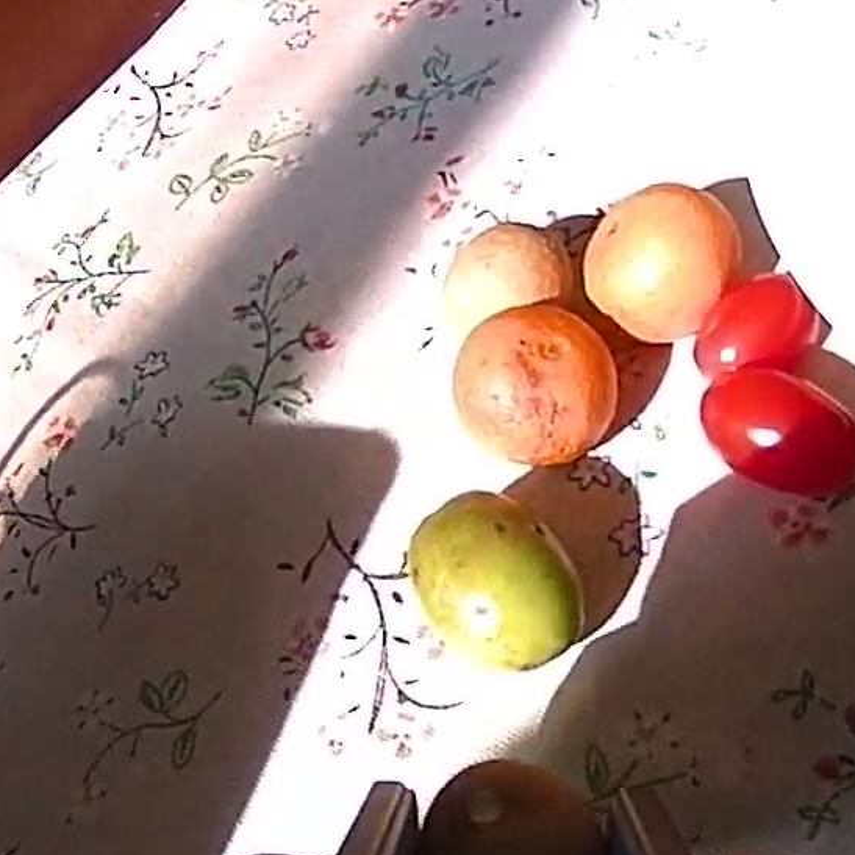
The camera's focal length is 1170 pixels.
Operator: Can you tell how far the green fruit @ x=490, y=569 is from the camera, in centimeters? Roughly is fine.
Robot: 20 cm.
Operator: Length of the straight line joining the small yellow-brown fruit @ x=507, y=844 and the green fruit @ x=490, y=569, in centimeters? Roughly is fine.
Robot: 7 cm.
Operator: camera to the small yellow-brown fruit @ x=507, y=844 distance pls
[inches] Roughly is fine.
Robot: 5 in.
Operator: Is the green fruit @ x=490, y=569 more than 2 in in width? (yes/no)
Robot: No.
